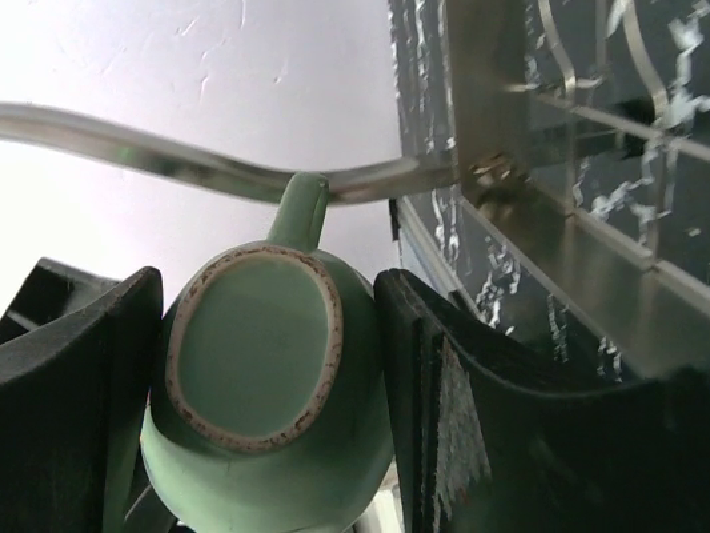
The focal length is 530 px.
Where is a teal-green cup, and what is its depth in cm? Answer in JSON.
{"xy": [267, 439], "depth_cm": 11.5}
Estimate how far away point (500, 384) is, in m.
0.069
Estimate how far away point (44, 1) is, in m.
0.525
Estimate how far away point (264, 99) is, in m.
0.610
